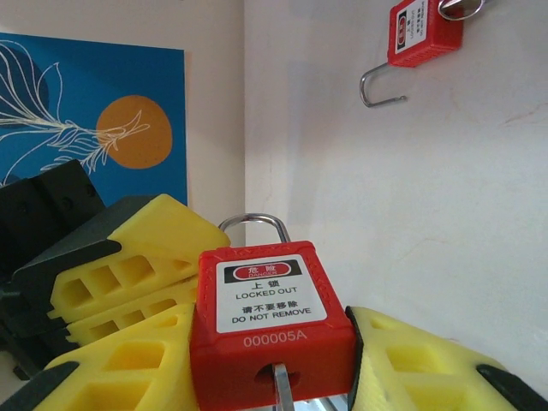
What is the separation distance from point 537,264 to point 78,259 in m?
0.200

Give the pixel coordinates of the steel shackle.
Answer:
(254, 217)

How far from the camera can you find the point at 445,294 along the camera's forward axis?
8.53 inches

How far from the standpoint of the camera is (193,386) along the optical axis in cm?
7.3

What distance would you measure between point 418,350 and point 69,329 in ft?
0.388

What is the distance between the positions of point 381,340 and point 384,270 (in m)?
0.219

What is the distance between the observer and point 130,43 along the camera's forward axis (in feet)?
2.367

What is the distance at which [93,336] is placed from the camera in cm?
12.6

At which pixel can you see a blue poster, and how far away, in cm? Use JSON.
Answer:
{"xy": [86, 110], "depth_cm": 71.3}

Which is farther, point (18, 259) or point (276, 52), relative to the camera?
point (276, 52)

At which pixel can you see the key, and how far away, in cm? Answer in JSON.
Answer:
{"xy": [281, 387], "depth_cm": 7.3}

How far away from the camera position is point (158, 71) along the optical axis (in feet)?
2.438

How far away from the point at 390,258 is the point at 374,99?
0.437 feet

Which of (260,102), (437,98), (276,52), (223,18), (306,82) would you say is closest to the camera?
(437,98)

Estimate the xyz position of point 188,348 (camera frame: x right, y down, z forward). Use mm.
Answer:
(-17, 30, 70)

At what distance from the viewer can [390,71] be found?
0.262 m

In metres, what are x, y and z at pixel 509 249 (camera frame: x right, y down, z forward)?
(0.124, 0.023, 0.175)

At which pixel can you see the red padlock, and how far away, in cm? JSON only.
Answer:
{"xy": [270, 330], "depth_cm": 7.8}

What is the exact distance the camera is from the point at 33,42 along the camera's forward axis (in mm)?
673

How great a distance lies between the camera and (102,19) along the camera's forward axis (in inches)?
27.62

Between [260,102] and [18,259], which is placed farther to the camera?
[260,102]
